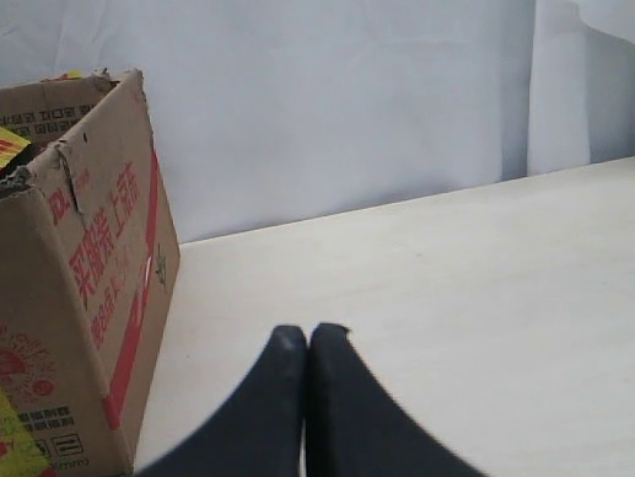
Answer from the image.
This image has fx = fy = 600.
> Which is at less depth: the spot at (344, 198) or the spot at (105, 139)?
The spot at (105, 139)
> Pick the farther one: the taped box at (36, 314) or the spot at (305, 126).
The spot at (305, 126)
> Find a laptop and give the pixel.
I can't find the laptop in this picture.
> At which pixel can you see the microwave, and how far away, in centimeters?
I'd need a view that shows the microwave, and this one doesn't.
